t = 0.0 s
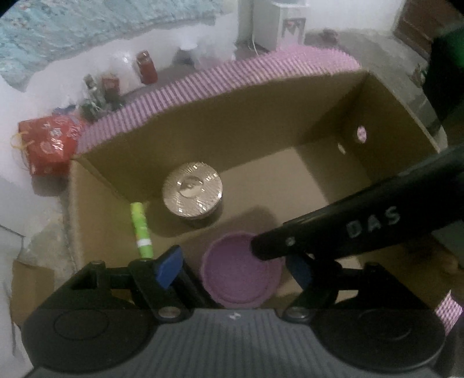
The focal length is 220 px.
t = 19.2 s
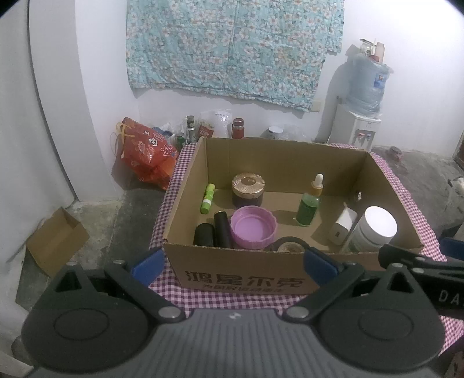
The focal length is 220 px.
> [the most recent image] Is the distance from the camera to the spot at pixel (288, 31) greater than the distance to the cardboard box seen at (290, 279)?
yes
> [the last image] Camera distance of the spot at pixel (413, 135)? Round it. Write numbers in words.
one hundred forty-nine centimetres
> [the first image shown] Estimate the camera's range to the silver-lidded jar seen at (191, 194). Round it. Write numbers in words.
twenty centimetres
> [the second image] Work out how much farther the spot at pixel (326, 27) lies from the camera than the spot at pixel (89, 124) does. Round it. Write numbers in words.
twenty-one centimetres
